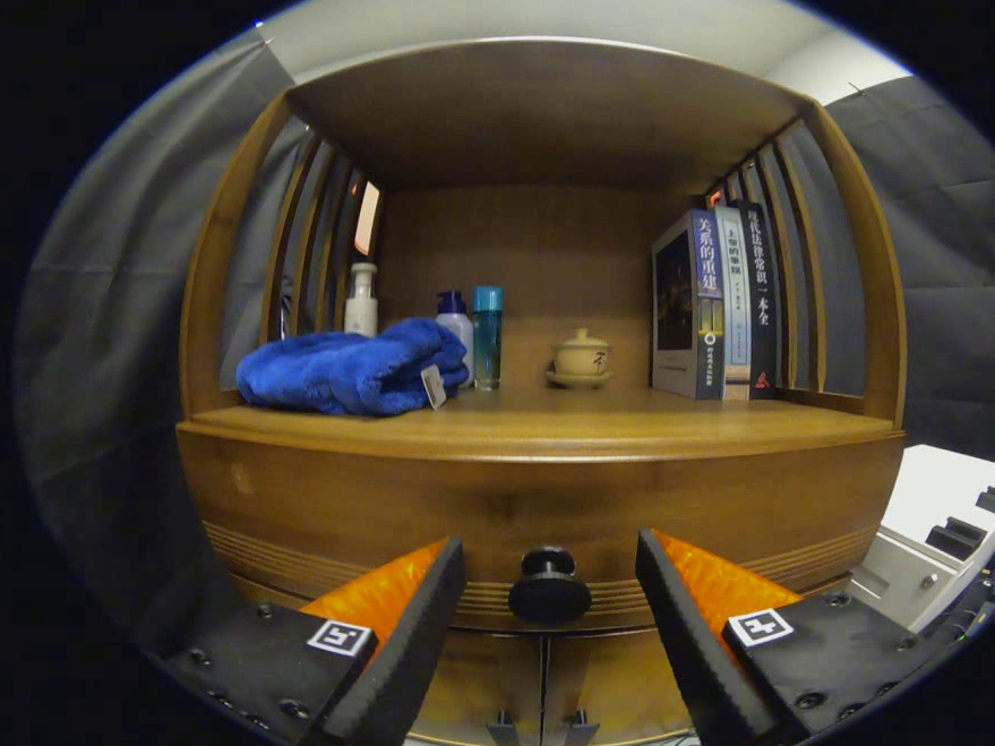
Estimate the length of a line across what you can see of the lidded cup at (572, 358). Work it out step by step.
Actual size ≈ 7.7 cm
Opposite edges: (550, 358), (608, 358)
Size in pixels = 608 − 550 = 58 px
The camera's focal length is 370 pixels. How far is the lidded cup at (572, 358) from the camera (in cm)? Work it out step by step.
Distance = focal length × actual size ÷ size in pixels = 370 × 7.7 ÷ 58 = 49.1 cm
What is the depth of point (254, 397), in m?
0.241
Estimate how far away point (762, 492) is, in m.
0.199
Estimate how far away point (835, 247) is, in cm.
27.7
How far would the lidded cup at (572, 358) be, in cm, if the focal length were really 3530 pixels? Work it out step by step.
Distance = focal length × actual size ÷ size in pixels = 3530 × 7.7 ÷ 58 = 468.6 cm
